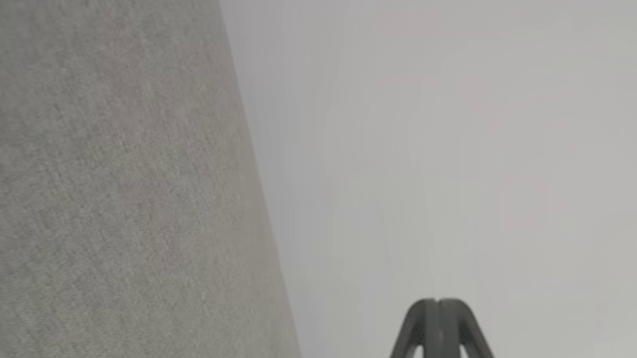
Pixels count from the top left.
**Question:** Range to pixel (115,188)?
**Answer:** Looks like 23 centimeters.

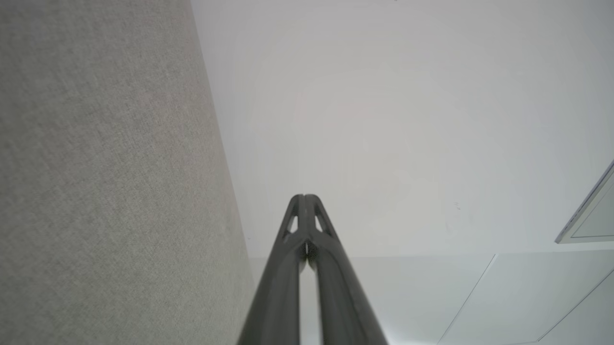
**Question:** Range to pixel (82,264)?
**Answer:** Looks like 14 centimeters.

